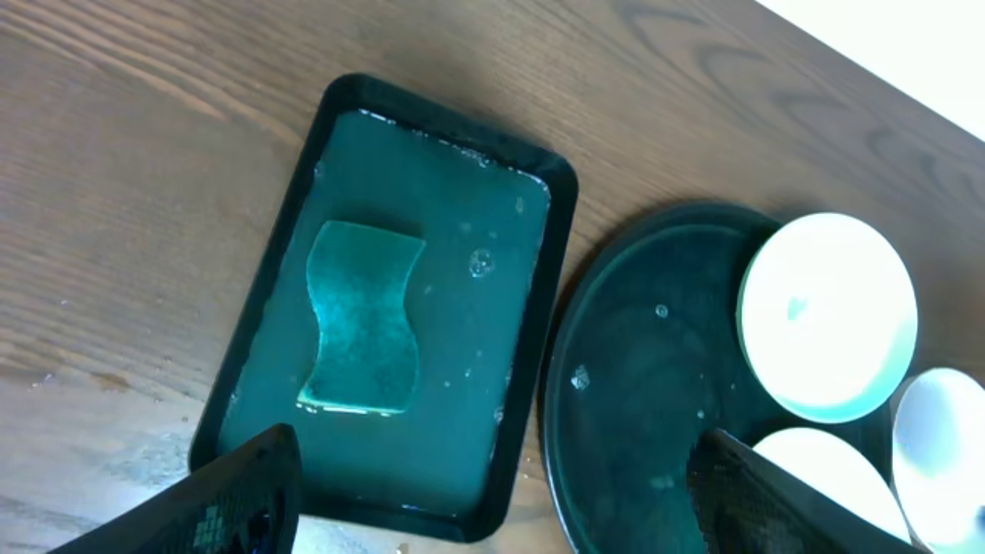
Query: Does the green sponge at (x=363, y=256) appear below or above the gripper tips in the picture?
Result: above
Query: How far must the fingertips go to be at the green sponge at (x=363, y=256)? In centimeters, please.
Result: about 24cm
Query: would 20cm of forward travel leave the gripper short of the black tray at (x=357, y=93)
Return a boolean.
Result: true
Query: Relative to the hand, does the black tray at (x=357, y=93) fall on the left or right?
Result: left
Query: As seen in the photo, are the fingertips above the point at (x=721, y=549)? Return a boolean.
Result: true
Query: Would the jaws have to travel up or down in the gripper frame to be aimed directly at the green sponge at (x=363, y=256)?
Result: down
